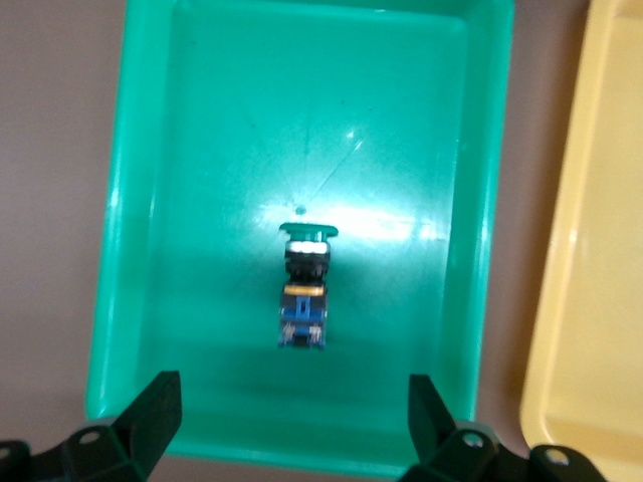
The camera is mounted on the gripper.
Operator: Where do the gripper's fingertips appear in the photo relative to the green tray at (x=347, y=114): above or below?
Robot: below
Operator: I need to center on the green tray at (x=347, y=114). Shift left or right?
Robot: right
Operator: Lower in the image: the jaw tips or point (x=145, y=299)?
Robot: the jaw tips
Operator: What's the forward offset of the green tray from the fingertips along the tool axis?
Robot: 5.0 inches
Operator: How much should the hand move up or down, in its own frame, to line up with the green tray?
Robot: up 5.4 inches
